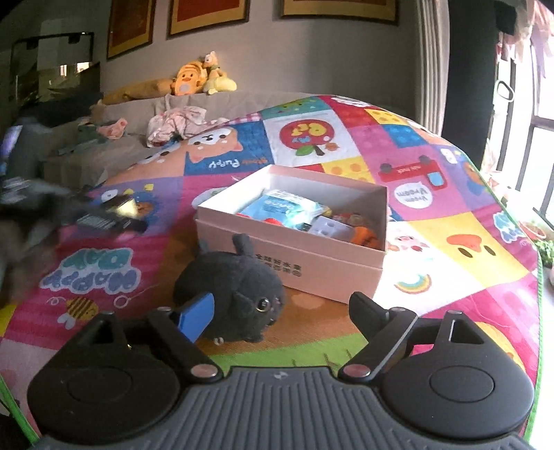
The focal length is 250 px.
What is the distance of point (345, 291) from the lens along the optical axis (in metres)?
0.236

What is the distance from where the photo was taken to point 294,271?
0.248 metres

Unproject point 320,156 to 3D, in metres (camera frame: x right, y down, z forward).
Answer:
(0.088, -0.169, 0.540)

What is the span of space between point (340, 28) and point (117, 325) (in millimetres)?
1632

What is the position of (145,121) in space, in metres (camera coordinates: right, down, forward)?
(-0.961, -0.805, 1.547)

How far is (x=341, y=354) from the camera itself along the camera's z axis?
0.634 feet

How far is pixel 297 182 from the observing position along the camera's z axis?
1.329ft

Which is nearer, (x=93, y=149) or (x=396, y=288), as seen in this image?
(x=396, y=288)

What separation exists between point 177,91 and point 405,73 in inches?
56.02

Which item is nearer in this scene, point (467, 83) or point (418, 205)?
point (418, 205)

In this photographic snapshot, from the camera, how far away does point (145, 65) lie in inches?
62.12

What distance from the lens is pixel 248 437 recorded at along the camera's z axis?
37 millimetres

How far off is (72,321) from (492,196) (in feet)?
2.554

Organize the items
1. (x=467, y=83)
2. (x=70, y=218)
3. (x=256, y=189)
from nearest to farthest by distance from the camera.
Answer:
(x=70, y=218) → (x=256, y=189) → (x=467, y=83)

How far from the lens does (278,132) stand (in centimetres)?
59.5

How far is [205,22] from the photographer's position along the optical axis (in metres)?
1.300

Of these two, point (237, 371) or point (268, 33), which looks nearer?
point (237, 371)

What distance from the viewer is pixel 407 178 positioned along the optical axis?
0.496 metres

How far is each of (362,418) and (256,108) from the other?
4.636 feet

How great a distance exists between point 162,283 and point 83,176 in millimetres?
1332

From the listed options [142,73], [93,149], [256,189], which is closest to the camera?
[256,189]

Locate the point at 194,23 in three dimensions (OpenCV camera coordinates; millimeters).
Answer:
(-617, -1513, 1323)

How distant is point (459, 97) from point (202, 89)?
4.814ft
